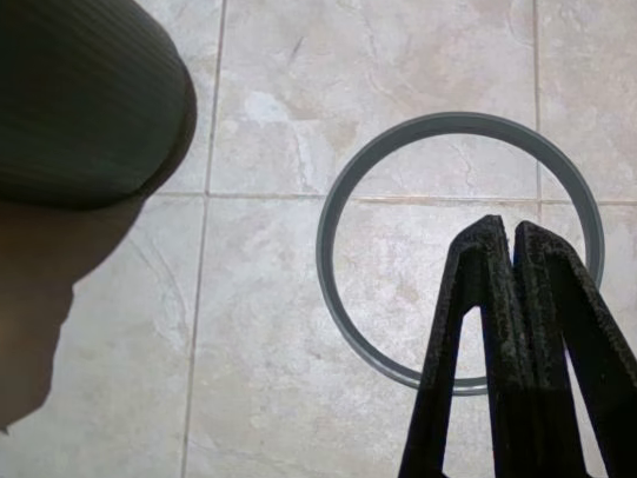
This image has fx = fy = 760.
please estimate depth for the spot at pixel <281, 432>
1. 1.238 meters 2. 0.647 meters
2
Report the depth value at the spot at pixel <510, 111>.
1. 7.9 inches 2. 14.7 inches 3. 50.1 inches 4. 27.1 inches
4
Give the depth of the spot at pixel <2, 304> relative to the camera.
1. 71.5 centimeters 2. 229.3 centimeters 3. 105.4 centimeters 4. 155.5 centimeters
1
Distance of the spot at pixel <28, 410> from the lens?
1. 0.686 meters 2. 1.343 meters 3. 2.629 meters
1
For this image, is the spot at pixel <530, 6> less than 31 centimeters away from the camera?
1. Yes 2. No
2
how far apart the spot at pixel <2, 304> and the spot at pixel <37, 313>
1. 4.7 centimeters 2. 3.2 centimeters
2
